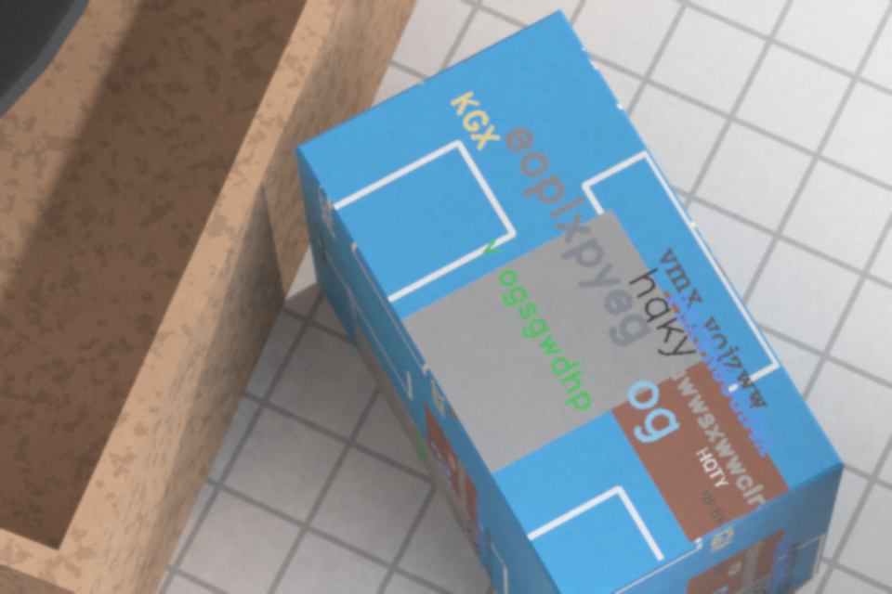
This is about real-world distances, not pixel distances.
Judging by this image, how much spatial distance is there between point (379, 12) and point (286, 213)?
0.173ft

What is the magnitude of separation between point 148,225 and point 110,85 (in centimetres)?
3.6

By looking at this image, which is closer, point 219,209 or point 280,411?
point 219,209

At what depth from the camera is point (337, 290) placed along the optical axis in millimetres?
831

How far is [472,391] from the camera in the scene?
0.764 meters

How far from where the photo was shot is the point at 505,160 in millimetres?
780

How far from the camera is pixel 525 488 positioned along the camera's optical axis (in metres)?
0.756

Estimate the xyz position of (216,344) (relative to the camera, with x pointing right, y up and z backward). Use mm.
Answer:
(-48, -10, -803)

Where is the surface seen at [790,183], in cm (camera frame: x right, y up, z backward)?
(7.8, 2.6, -86.4)

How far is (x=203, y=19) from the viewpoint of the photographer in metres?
0.878

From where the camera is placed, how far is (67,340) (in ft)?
2.796

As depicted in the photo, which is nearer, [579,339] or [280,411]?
[579,339]

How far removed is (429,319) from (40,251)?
127 millimetres

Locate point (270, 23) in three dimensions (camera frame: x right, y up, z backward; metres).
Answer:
(-0.040, 0.063, -0.877)

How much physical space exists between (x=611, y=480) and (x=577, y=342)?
30 mm

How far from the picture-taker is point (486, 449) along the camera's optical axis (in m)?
0.759

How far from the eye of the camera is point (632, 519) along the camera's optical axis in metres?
0.754

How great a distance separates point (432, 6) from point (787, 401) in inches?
6.49

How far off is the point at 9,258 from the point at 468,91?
0.429ft

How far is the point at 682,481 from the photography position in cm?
75.6
